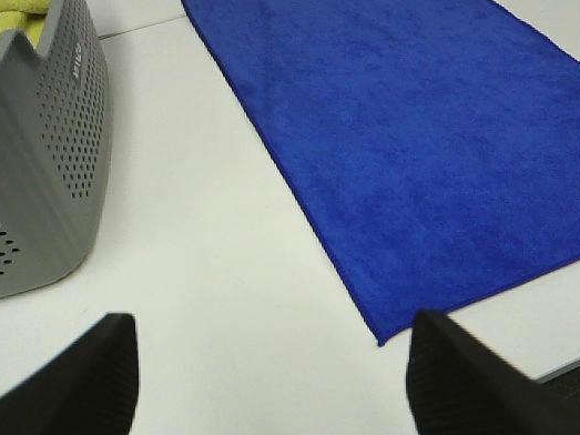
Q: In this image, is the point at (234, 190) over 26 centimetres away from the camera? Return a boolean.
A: True
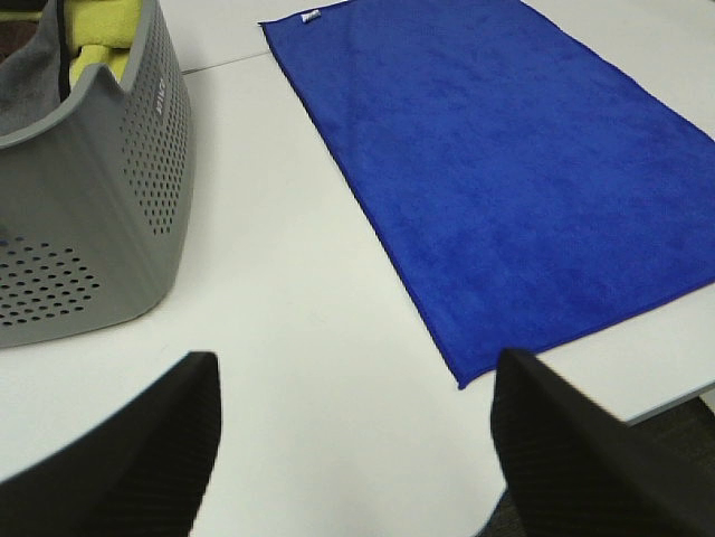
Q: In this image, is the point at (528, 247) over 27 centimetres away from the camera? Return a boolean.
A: True
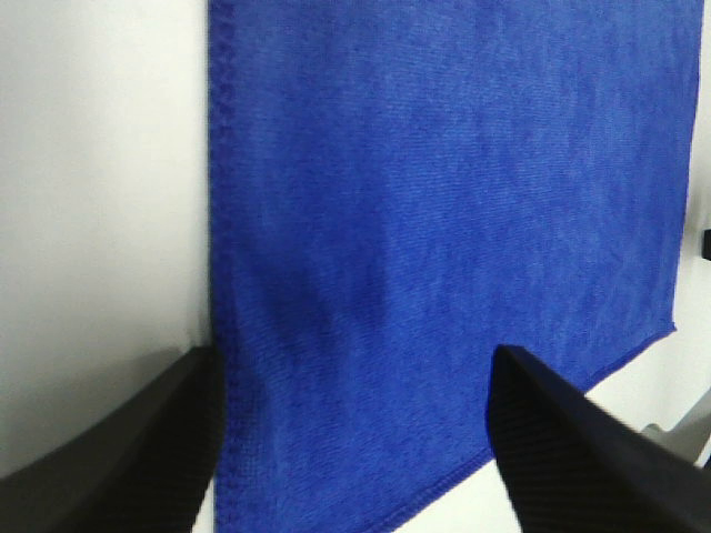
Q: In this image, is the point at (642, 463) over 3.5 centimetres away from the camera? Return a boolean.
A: True
